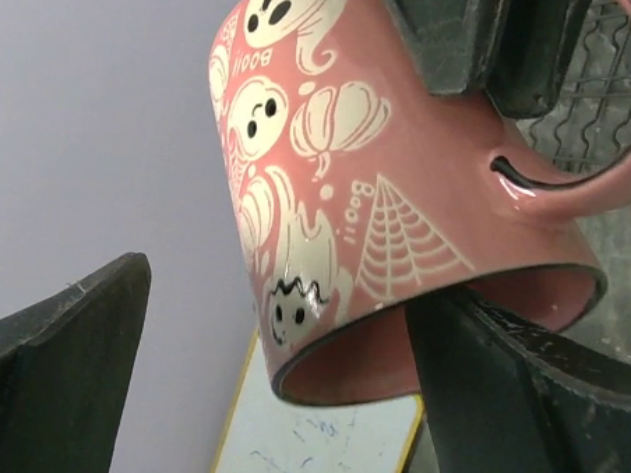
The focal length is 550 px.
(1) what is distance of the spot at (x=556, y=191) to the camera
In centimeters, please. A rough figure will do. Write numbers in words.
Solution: eleven centimetres
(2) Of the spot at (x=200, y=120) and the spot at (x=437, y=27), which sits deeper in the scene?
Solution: the spot at (x=200, y=120)
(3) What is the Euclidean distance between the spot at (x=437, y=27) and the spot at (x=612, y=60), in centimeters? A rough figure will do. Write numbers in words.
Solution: forty-three centimetres
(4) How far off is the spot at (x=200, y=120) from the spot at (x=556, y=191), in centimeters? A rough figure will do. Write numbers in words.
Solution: fifty-nine centimetres
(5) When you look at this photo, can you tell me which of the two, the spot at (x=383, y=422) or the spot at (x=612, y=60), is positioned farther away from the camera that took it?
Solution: the spot at (x=383, y=422)
